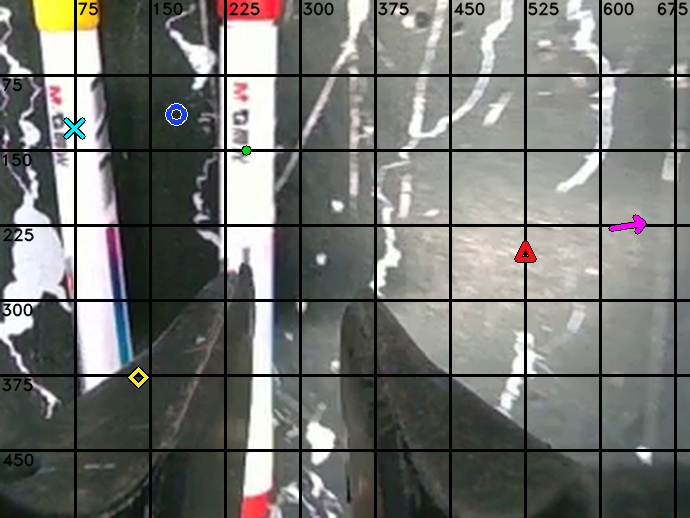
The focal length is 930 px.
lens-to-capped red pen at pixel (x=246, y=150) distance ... 16.4 centimeters
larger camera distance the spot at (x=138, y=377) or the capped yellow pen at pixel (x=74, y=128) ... The capped yellow pen at pixel (x=74, y=128)
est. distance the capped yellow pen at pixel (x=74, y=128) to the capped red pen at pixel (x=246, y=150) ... 3.1 centimeters
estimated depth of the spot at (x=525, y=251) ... 18.7 centimeters
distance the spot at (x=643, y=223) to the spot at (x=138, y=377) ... 12.0 centimeters
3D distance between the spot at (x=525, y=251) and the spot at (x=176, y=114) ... 7.4 centimeters
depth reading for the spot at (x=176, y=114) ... 17.3 centimeters
